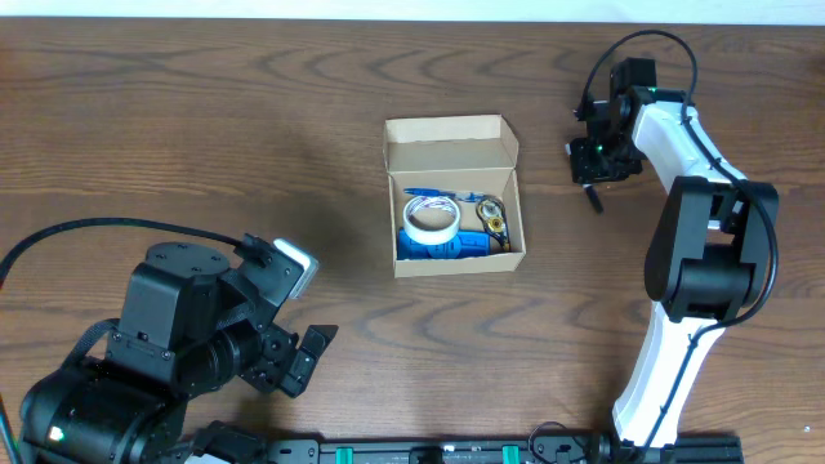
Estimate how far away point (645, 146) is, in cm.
69.4
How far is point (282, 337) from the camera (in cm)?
50.7
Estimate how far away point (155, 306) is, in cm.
39.2
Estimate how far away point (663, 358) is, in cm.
61.1
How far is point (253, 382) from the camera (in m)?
0.53
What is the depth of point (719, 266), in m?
0.55
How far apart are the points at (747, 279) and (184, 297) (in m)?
0.49
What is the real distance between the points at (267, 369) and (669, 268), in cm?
38.1
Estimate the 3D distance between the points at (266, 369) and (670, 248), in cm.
38.8
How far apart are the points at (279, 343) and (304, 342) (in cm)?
2.9
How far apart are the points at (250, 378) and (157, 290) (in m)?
0.17
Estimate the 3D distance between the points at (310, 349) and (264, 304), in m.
0.06
